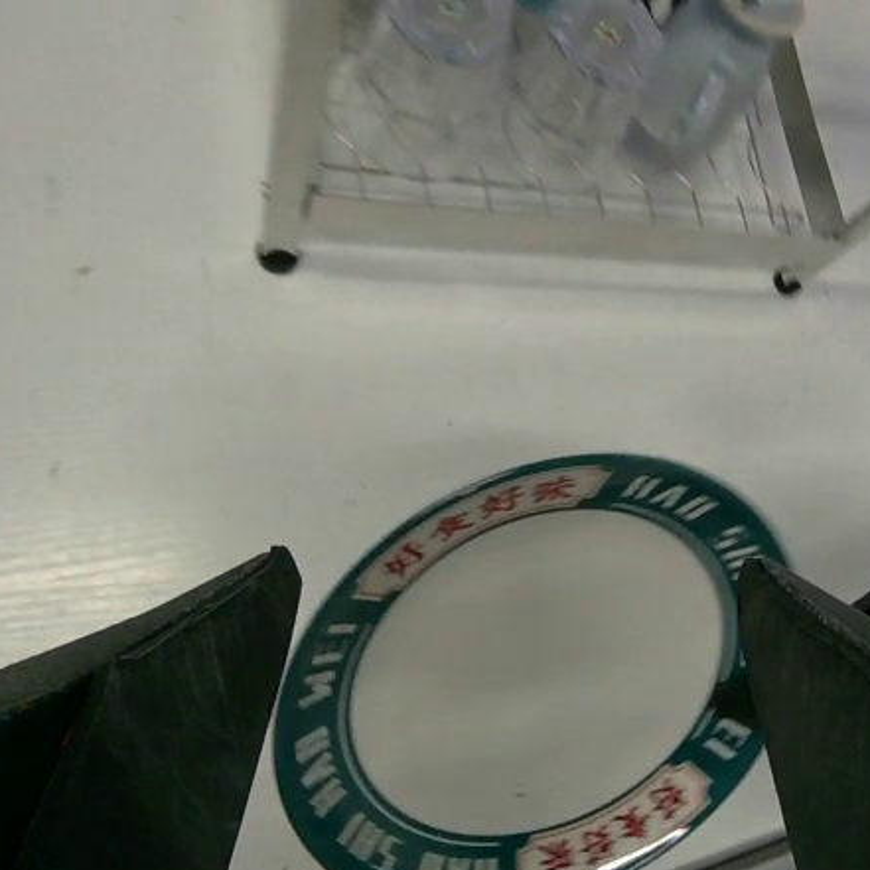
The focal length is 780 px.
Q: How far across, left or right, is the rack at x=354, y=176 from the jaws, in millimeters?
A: left by 110 mm
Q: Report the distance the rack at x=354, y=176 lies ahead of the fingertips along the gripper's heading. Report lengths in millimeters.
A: ~339 mm
